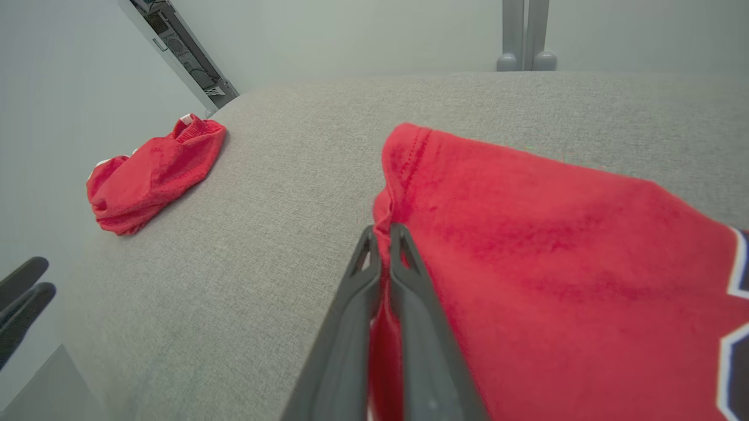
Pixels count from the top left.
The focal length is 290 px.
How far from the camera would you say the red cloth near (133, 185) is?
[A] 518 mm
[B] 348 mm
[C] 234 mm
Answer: B
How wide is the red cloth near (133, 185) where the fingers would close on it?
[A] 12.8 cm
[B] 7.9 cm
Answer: B
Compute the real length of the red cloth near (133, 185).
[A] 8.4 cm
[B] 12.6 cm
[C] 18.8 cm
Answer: C
